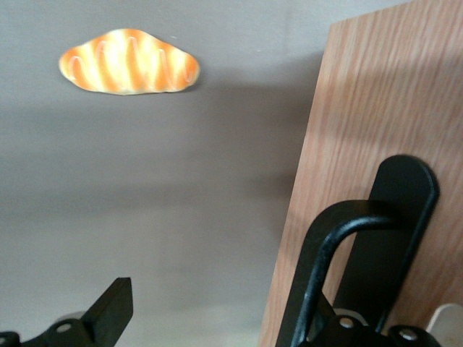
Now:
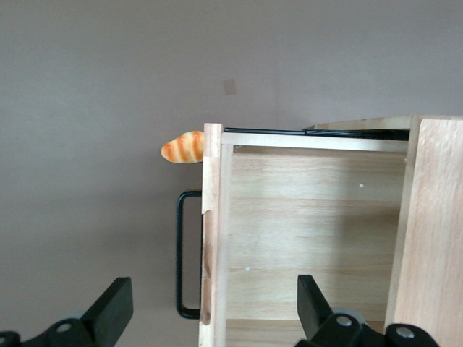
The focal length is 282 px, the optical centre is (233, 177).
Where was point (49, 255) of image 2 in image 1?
out of view
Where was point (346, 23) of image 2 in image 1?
out of view
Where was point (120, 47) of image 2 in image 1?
out of view
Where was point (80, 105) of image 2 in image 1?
out of view
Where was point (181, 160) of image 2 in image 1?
[104, 87]
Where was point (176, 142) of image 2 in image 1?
[90, 48]
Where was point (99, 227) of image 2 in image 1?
out of view
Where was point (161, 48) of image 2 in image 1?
out of view
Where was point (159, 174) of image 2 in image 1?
[63, 112]
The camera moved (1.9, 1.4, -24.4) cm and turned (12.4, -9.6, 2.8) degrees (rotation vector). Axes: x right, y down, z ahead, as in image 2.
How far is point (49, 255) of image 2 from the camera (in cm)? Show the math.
Match in image 1: out of view, so can't triangulate
Depth ≈ 61.3 cm
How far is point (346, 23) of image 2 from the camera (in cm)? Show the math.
Match in image 1: out of view, so can't triangulate
Depth ≈ 55.6 cm
